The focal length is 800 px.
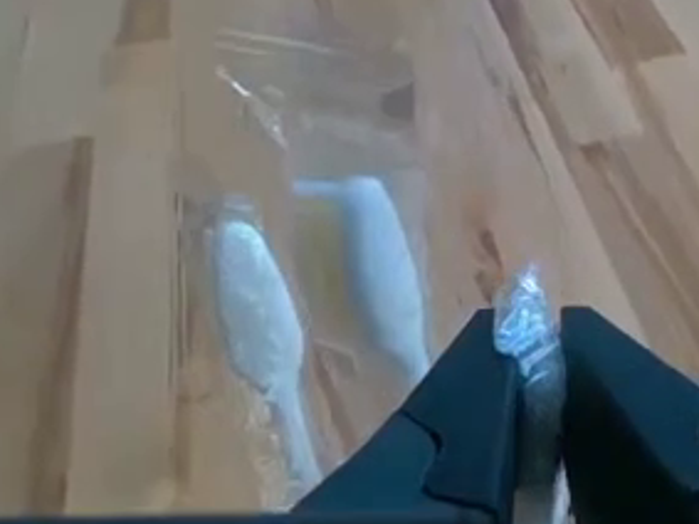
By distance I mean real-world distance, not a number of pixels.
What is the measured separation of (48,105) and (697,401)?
0.425m

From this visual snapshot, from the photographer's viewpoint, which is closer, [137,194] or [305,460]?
[305,460]

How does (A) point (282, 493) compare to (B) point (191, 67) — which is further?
(B) point (191, 67)

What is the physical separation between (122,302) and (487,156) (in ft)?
0.568

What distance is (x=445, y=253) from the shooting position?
34.1 cm

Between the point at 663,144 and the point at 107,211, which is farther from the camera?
the point at 107,211

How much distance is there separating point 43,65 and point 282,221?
0.192 metres

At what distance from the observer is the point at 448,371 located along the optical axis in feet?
0.272

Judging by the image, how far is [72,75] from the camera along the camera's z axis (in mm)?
455

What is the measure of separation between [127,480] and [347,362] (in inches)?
3.44

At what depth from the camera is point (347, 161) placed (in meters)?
0.383

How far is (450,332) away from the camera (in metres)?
0.317

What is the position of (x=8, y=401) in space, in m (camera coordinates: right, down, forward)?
(-0.129, 0.053, 0.332)

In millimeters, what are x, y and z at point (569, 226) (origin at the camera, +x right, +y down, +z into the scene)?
(96, -15, 339)

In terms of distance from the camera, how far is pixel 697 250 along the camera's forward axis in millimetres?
320

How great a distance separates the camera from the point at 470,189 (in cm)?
36.1

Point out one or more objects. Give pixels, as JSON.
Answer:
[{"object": "clear-wrapped toothbrush", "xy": [522, 329]}]

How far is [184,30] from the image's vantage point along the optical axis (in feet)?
1.527
